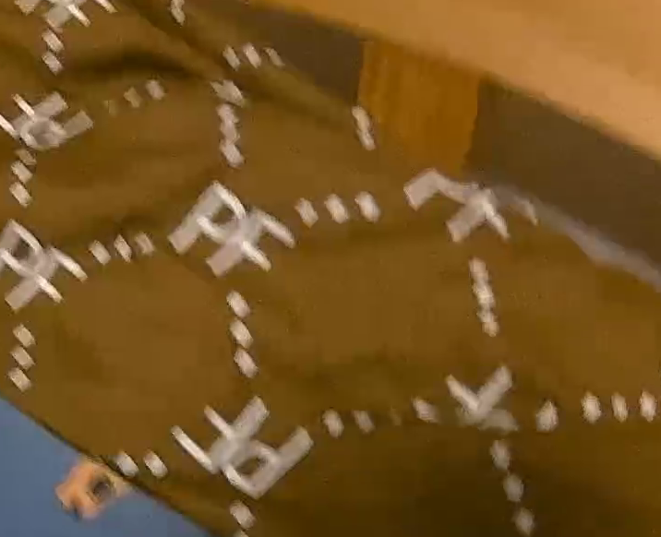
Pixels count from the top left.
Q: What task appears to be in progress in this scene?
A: The task appears to involve handling a large piece of patterned fabric, although the exact action is not clear.
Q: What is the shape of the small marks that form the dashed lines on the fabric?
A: The marks are small and roughly rectangular or diamond-shaped.
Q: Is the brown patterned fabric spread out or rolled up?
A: The fabric is largely spread out, with some soft wrinkles.
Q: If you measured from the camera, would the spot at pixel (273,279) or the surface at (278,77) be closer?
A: Of the spot at pixel (273,279) and the surface at (278,77), the lower depth value goes to the spot at pixel (273,279).
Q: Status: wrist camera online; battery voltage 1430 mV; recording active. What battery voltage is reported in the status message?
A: 1430 mV
